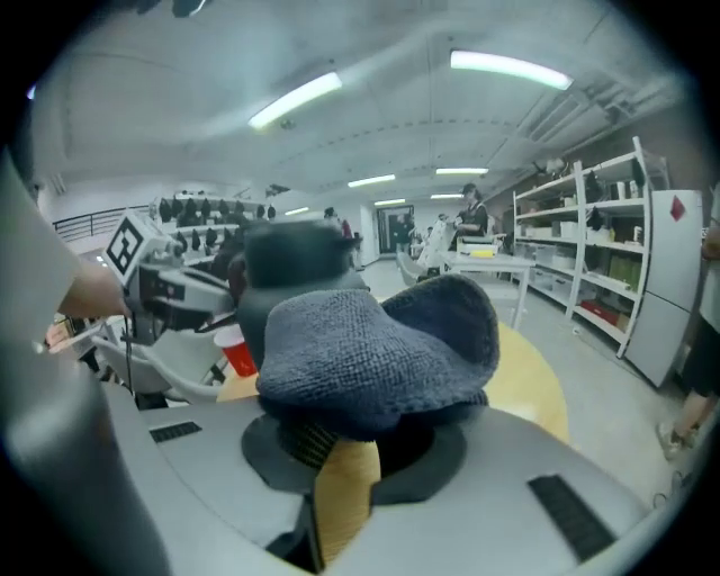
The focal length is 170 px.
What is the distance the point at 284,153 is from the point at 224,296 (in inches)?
158.74

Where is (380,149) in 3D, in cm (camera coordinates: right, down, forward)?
(43.6, -310.2, 299.9)

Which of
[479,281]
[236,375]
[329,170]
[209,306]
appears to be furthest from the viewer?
[329,170]

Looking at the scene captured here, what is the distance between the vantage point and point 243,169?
8.680 feet

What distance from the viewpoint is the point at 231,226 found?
2138 millimetres

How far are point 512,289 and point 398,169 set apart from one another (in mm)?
4595

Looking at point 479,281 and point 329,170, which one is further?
point 329,170

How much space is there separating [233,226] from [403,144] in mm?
3536

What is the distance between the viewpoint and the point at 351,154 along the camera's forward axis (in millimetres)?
3179

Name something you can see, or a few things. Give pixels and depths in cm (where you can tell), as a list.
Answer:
- red cup (236,352): 23.4 cm
- cloth (378,350)
- kettle (295,263)

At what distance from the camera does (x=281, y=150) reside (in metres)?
2.57

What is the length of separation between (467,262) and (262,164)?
4332 millimetres

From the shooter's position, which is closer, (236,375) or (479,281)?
(236,375)

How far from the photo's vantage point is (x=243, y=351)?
24.0 cm

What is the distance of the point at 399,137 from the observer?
2547mm

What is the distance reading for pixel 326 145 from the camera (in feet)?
8.85

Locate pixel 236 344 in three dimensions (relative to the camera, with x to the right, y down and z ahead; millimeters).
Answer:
(-196, 80, 231)

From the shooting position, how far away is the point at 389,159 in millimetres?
3468
